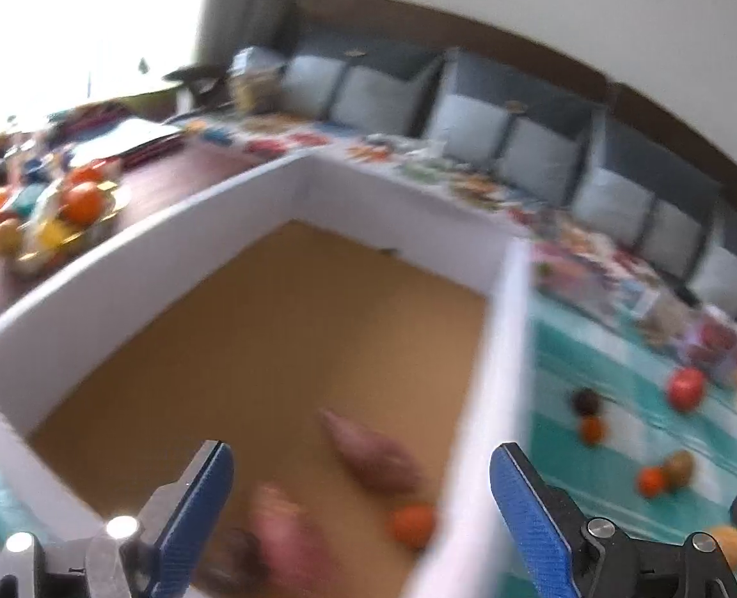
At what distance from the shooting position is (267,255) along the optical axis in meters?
0.446

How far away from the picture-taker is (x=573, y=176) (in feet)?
4.037

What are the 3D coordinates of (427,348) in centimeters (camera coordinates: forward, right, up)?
(38.8, 5.8, -4.9)

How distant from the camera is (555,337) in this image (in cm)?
47.7

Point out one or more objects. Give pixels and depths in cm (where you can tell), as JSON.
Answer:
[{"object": "dark desk", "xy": [172, 174], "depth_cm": 76.4}, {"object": "white-walled box", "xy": [498, 366]}, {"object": "teal-and-white striped cloth", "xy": [556, 366], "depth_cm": 42.8}, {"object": "brownish kiwi-like fruit", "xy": [677, 469], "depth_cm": 29.7}, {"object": "dark round fruit", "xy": [236, 558], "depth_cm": 17.0}, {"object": "yellow-tan fruit", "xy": [729, 546]}]

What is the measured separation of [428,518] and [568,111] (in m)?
1.391

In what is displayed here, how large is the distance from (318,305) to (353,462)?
0.182 meters

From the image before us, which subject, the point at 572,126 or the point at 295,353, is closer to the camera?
the point at 295,353

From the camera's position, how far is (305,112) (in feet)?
4.438

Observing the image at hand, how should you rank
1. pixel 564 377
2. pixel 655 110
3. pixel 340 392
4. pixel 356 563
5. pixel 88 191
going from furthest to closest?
pixel 655 110, pixel 88 191, pixel 564 377, pixel 340 392, pixel 356 563

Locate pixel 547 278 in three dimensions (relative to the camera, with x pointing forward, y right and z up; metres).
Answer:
(0.545, 0.265, 0.036)

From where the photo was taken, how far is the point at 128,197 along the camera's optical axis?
648 mm

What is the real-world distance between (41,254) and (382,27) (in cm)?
148.7

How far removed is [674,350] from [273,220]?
27.91 inches

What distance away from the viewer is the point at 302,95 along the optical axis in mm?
1342

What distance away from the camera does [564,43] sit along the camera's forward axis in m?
1.160

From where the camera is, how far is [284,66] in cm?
135.7

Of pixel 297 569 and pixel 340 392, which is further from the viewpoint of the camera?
pixel 340 392
